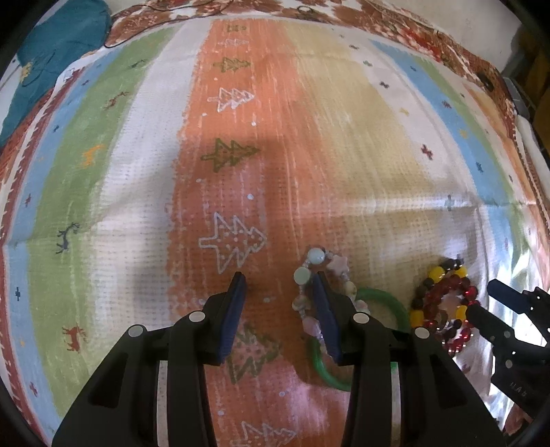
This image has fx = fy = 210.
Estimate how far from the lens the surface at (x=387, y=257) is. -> The camera depth at the surface at (x=387, y=257) is 135 millimeters.
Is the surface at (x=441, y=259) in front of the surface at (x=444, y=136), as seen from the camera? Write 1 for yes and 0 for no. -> 1
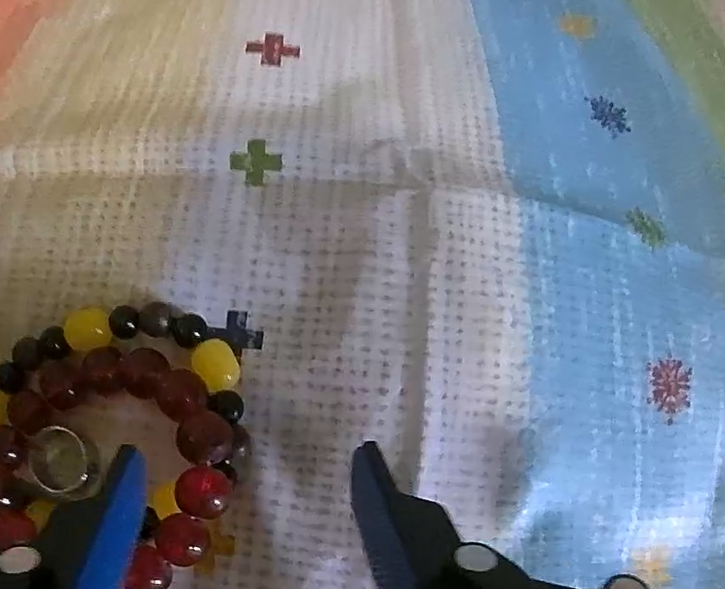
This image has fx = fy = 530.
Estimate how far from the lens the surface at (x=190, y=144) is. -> The camera depth at the surface at (x=190, y=144) is 166 millimeters.
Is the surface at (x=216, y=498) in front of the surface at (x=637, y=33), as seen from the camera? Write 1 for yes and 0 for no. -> 1
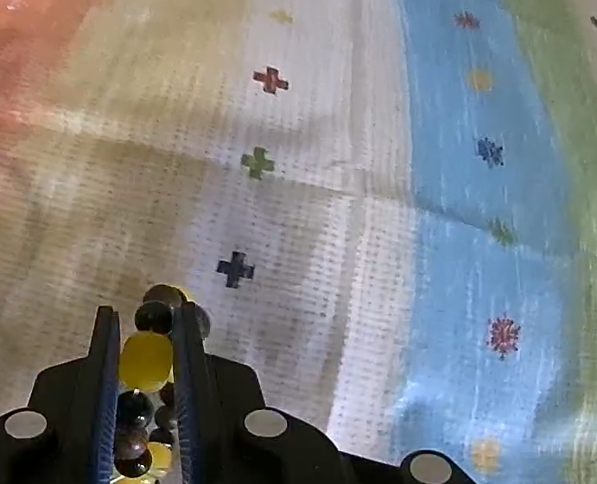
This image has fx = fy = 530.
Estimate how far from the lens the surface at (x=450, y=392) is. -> The camera depth at the surface at (x=450, y=392) is 238 millimeters.
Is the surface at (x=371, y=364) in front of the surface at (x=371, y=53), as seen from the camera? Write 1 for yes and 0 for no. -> 1
